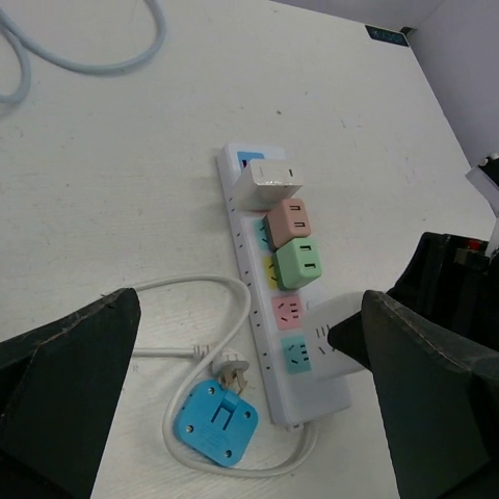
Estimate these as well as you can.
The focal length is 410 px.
Determine the vector, in cm, from the camera's origin to the white power strip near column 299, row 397, with components along x right, y down, z forward.
(3.4, 13.3, 37.7)

Can you work out the 3D position of the blue plug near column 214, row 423 relative to the camera? Please use x right, y down, z forward and give the numbers in cm.
(-4.2, 14.5, 34.7)

